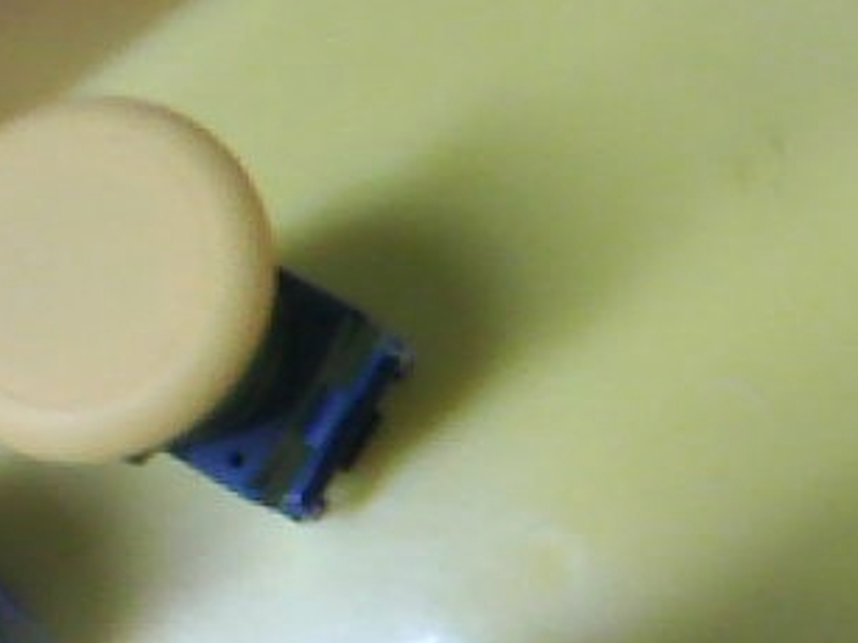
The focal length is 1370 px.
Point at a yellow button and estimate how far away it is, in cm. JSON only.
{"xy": [96, 244], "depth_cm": 14.4}
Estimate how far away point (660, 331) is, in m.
0.210
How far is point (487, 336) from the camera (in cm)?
21.4
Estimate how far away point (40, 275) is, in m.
0.144
